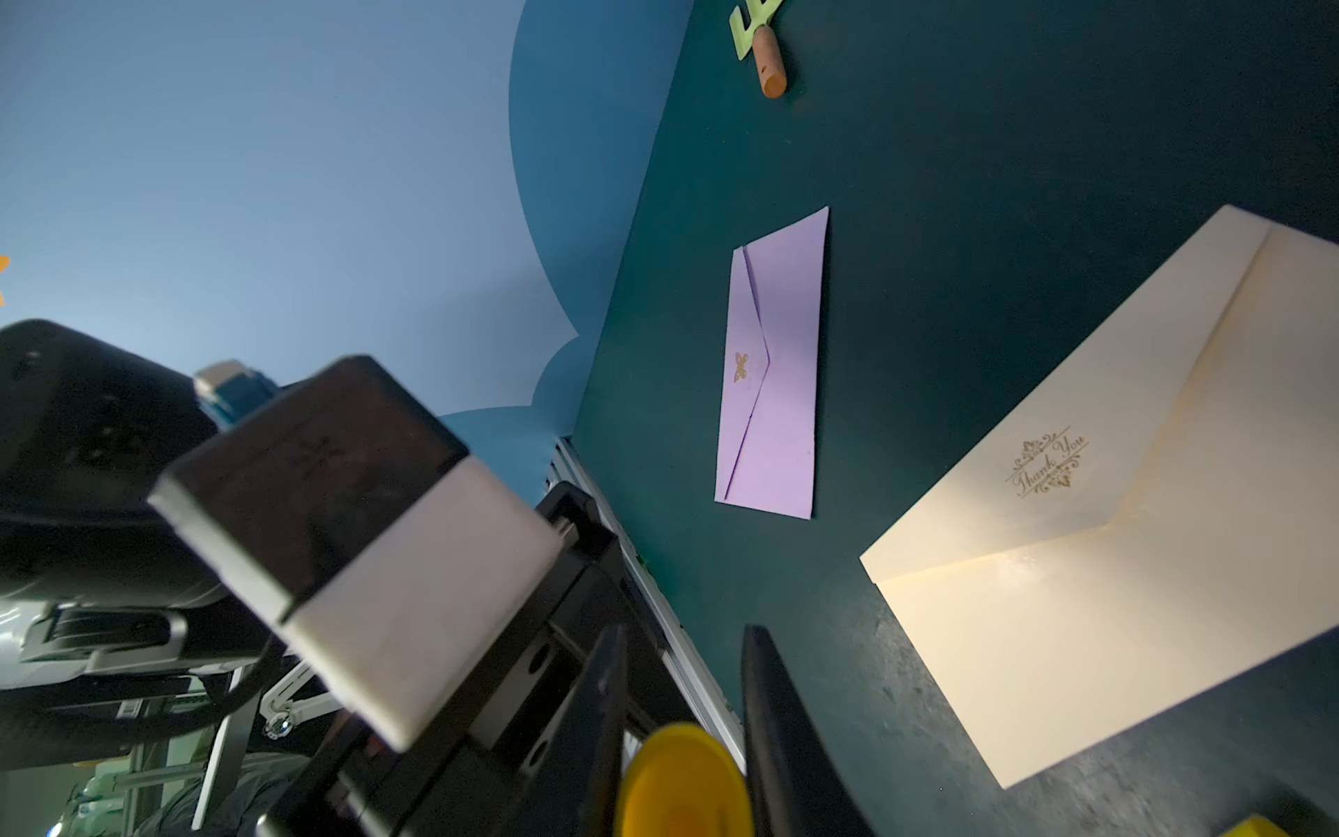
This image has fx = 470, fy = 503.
**To set a block down between the cream envelope seen at 1113,559 and the yellow cap seen at 681,792 in the image, which side of the yellow cap seen at 681,792 should it go on, right or left?**
right

**Assuming the lens faces south, is the cream envelope seen at 1113,559 west or east of the yellow cap seen at 681,792?**
west

**Scanning the photo from top to bottom, do you reach the purple envelope seen at 769,388 after the yellow cap seen at 681,792?**
no

